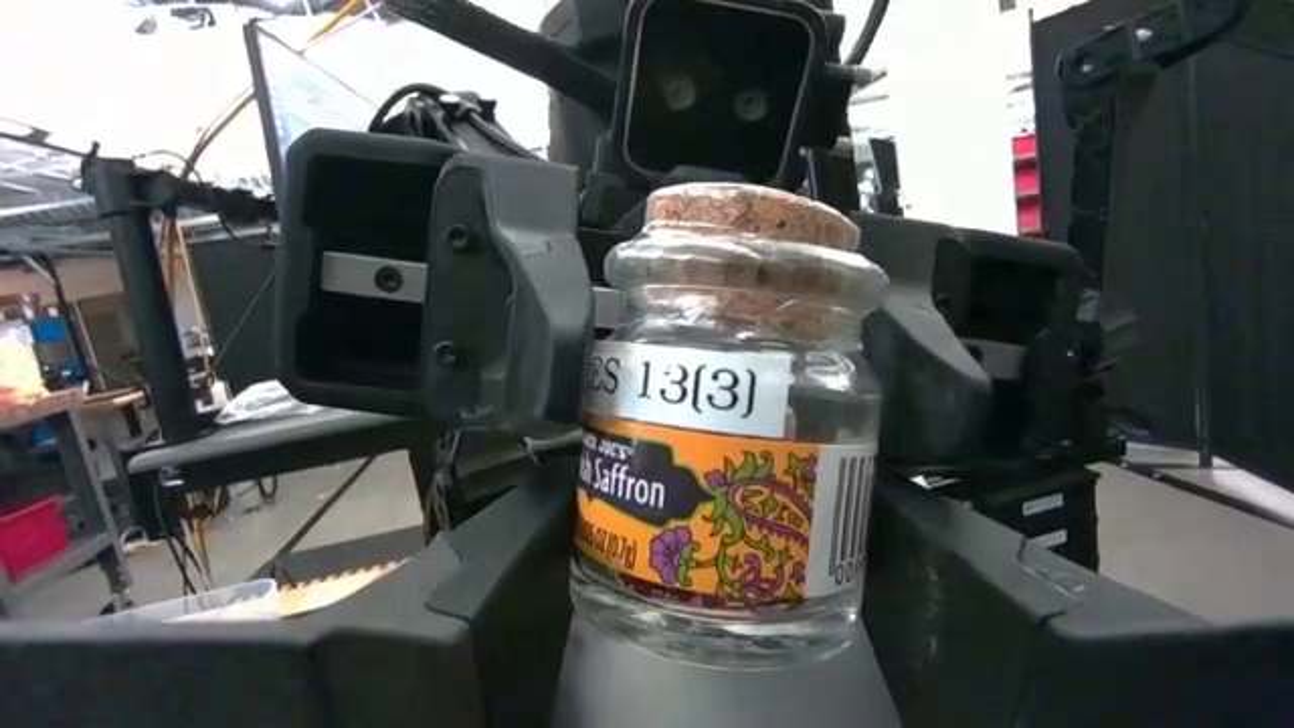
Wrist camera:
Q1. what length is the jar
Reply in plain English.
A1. The longest visible dimension of the jar is 0.061m.

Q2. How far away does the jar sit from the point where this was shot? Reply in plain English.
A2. Looking through the camera, the jar is about 0.080m away.

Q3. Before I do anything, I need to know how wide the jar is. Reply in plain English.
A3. The span of the jar from edge to edge is 0.039m.

